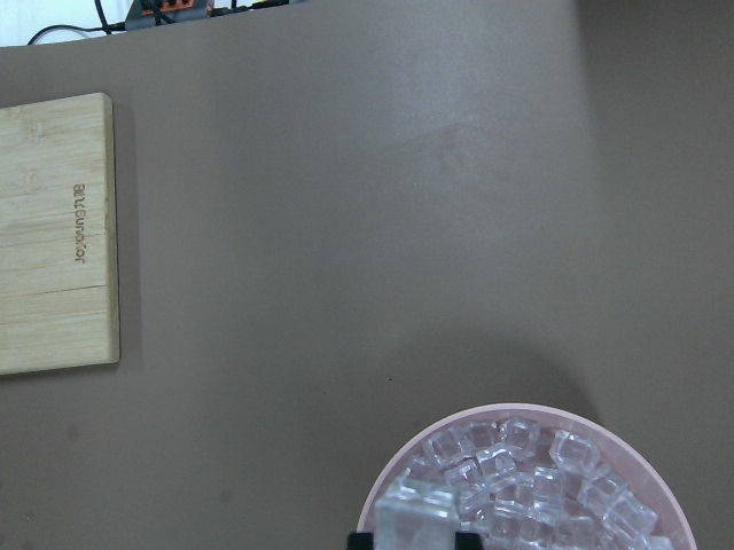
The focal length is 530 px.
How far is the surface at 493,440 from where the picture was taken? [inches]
I'd estimate 14.0 in.

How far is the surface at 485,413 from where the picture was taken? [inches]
I'd estimate 12.8 in.

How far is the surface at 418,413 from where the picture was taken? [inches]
I'd estimate 16.5 in.

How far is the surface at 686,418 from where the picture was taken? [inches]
I'd estimate 15.6 in.

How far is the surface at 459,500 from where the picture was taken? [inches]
I'd estimate 13.7 in.

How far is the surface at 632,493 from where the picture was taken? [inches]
I'd estimate 13.3 in.

